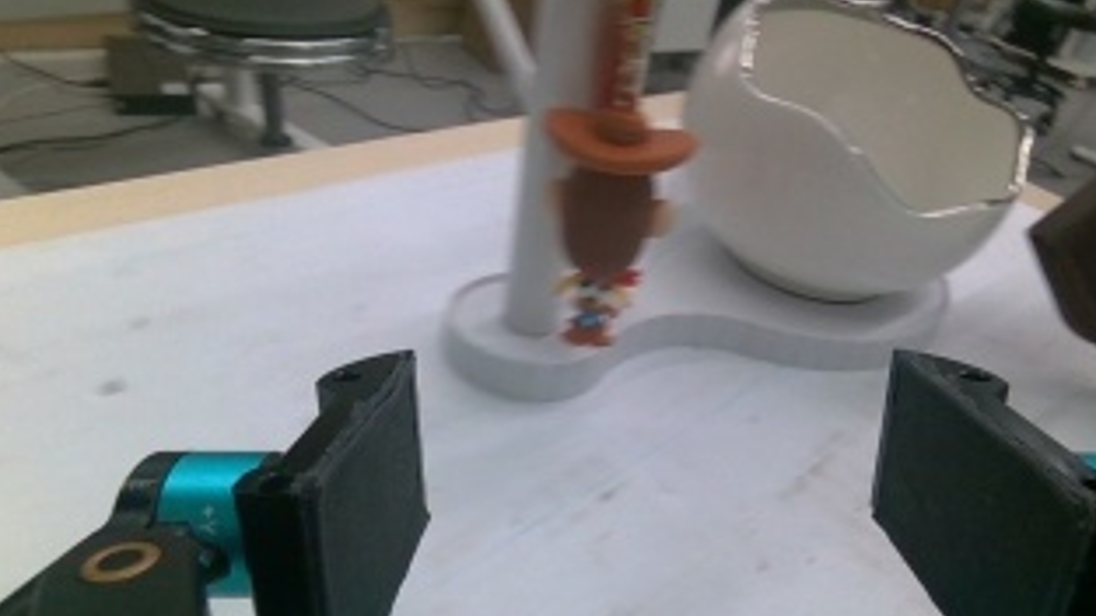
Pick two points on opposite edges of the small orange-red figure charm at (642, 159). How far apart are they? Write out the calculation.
True span ≈ 3.0 cm
Edge pixels: (572, 166), (687, 156)
Span in pixels = √((687 - 572)² + (166 - 156)²) = 115 px
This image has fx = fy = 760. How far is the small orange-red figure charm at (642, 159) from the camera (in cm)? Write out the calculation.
Depth = focal length · true span / span in pixels = 760 · 3.0 / 115 = 19.8 cm
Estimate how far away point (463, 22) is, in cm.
259.3
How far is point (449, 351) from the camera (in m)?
0.26
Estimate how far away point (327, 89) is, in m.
2.10
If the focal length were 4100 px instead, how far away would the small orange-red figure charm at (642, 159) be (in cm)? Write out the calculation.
Depth = focal length · true span / span in pixels = 4100 · 3.0 / 115 = 107.0 cm
